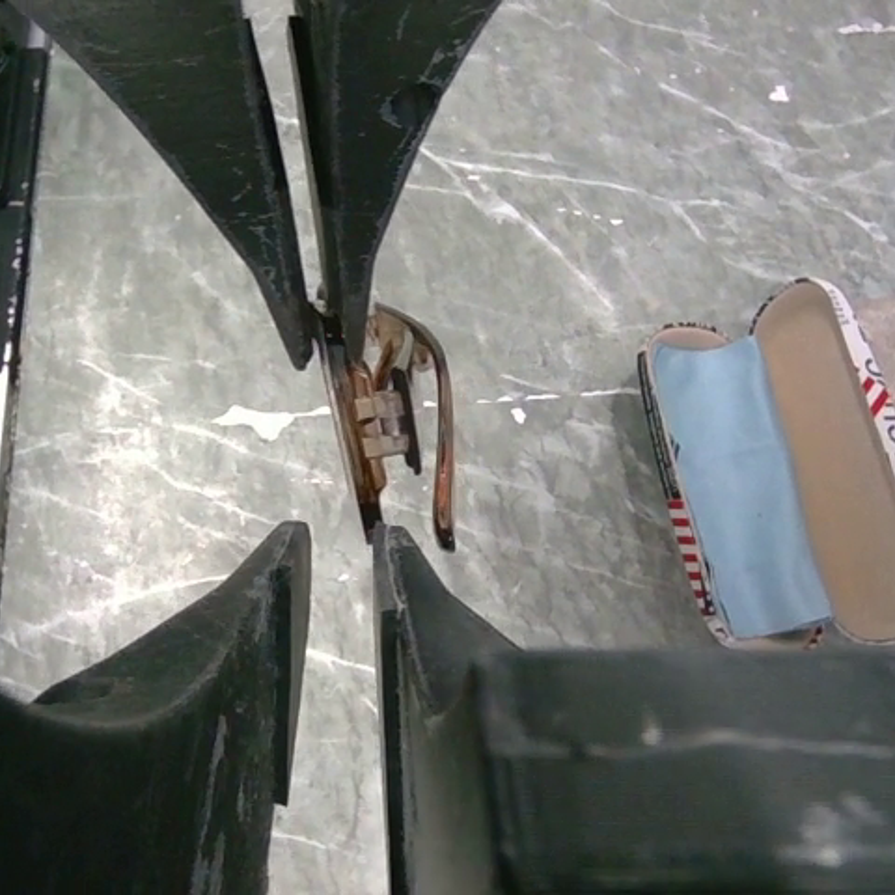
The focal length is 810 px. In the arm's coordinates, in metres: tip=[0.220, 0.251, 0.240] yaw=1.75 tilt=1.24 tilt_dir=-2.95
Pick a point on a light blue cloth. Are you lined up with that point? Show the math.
Light blue cloth: at (711, 383)
Spot straight below the gripper: (372, 670)
Error right in the picture ≈ 0.165 m
Error up in the picture ≈ 0.133 m
Picture right, in the arm's axes = (cos(yaw), sin(yaw)) = (cos(1.75), sin(1.75)) = (-0.178, 0.984)
Picture up, in the arm's axes = (-sin(yaw), cos(yaw)) = (-0.984, -0.178)
Move = error right × picture right + error up × picture up = 0.165 × (-0.178, 0.984) + 0.133 × (-0.984, -0.178) = (-0.160, 0.139) m
Target = tip + move = (0.220, 0.251) + (-0.160, 0.139) = (0.060, 0.390) m
Distance to move = √((-0.160)² + 0.139²) = 0.212 m
Lined up (within 0.02 m)? 0.212 ≥ 0.02, so no
